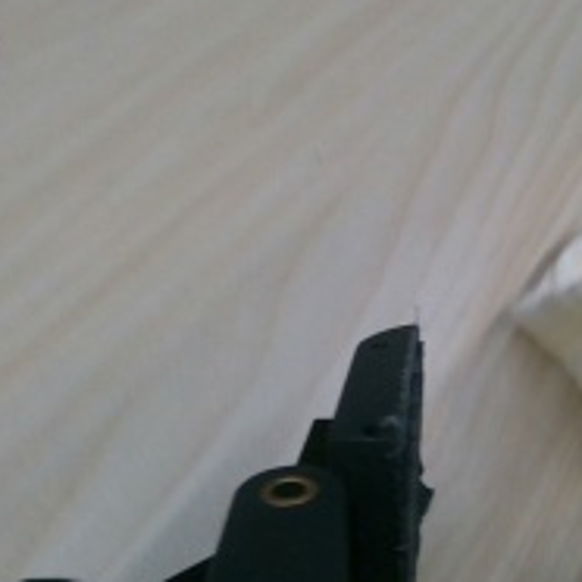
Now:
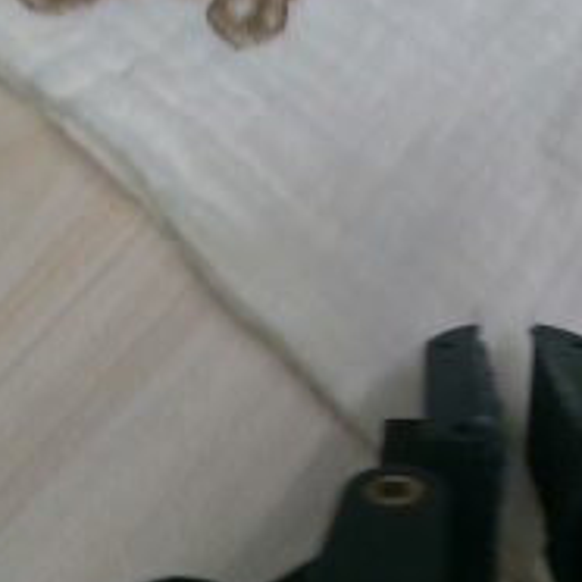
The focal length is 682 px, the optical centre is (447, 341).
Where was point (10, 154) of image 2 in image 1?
out of view
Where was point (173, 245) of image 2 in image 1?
out of view
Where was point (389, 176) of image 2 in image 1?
out of view
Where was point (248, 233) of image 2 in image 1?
out of view
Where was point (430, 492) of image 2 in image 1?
on the gripper
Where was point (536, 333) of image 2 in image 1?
on the gripper
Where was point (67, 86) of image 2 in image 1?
out of view
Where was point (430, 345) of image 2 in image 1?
on the gripper
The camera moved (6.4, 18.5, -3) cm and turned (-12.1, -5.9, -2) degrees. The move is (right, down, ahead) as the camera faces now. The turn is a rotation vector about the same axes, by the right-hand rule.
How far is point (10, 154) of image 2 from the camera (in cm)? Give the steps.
Same point in image 1: out of view, so can't triangulate
Estimated depth ≈ 13.3 cm
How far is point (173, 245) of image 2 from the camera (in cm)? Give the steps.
Same point in image 1: out of view, so can't triangulate
Estimated depth ≈ 12.7 cm
